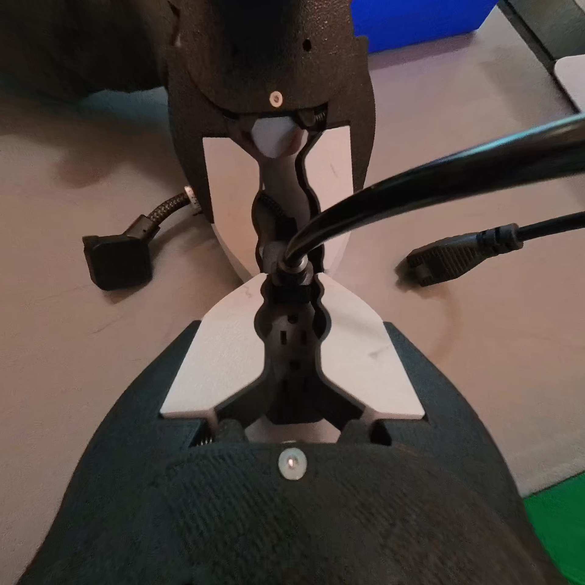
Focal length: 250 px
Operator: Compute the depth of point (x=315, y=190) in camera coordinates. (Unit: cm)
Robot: ~13.6 cm
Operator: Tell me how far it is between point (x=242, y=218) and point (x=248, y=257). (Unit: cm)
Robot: ~2.3 cm
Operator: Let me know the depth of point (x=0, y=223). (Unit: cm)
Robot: ~18.8 cm
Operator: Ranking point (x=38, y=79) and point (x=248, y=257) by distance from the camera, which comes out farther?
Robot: Point (x=38, y=79)
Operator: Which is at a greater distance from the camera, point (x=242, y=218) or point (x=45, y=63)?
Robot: Point (x=45, y=63)
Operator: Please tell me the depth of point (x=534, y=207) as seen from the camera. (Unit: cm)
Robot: ~22.7 cm
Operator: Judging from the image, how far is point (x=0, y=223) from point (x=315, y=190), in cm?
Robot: ~24.3 cm
